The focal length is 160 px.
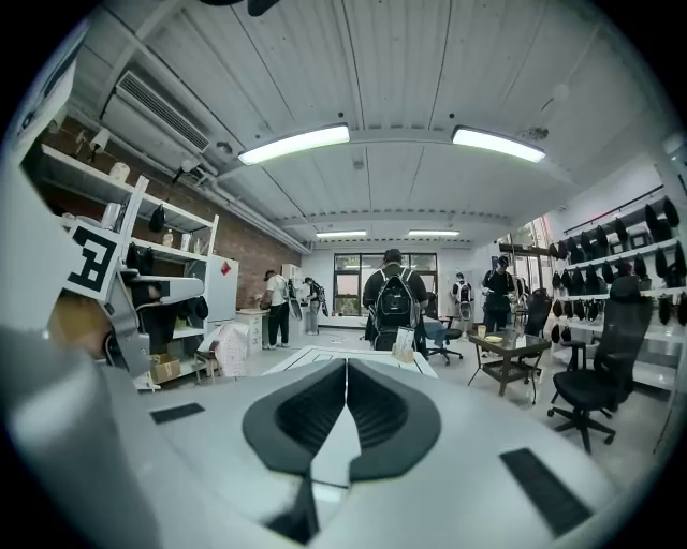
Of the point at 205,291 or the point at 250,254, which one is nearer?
the point at 205,291

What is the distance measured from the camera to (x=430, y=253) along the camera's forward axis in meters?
4.750

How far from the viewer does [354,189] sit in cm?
263.3

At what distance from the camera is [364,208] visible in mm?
3294

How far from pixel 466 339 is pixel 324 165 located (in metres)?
4.834

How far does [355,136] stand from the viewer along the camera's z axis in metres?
1.456

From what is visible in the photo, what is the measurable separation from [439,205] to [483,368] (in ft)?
9.806

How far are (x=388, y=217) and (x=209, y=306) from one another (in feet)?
11.648

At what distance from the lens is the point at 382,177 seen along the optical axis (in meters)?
2.294

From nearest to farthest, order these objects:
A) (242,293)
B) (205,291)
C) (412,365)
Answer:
(412,365), (205,291), (242,293)

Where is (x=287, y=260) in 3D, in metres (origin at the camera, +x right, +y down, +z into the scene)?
(-1.809, -0.578, 4.731)

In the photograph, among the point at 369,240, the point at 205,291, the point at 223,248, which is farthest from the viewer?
the point at 369,240

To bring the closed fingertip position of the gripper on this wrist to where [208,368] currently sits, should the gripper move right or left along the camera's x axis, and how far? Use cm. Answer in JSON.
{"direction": "left", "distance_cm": 170.8}

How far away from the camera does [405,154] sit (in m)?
1.792

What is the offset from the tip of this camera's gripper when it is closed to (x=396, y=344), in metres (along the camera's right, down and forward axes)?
(0.241, 0.257, 0.610)

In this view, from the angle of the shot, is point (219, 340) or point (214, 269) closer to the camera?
point (219, 340)

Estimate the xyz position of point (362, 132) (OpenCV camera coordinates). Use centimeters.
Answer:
(17.4, -165.4, 145.2)

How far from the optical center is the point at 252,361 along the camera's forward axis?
2.205 meters

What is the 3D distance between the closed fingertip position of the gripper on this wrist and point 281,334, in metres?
3.398

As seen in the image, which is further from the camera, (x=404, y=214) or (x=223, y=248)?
(x=404, y=214)

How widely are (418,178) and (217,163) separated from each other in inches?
122.39

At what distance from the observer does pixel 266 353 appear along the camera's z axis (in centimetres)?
265.7

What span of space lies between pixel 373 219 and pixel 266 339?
343.5 cm

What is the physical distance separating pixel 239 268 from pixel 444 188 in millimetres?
4113

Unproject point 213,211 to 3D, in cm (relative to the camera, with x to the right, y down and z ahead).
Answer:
(-226.5, -114.4, 217.2)

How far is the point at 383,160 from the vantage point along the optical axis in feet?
6.336

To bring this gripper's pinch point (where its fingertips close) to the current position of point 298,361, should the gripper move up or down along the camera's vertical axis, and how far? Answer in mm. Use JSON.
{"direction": "down", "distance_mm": 298}
